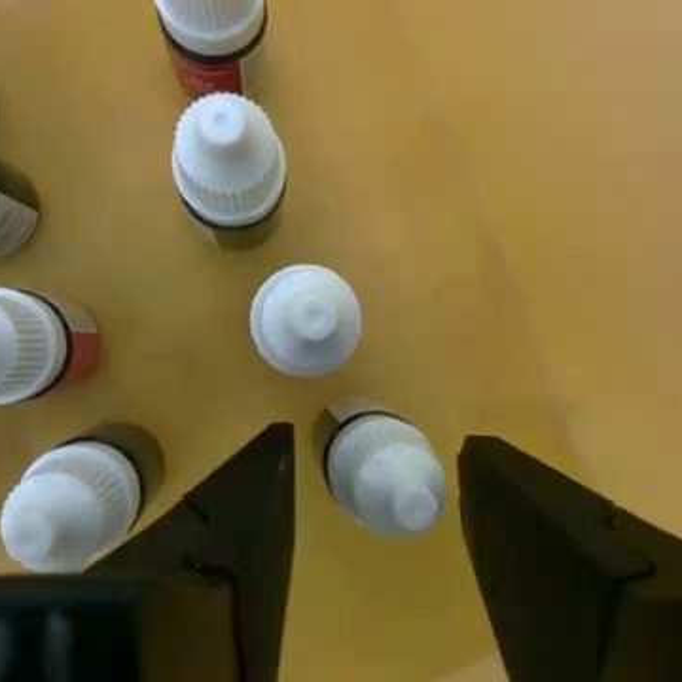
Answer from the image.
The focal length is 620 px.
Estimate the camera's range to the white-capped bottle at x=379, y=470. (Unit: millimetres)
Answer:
About 88 millimetres.
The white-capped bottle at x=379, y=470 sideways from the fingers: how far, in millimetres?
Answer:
3 millimetres left.
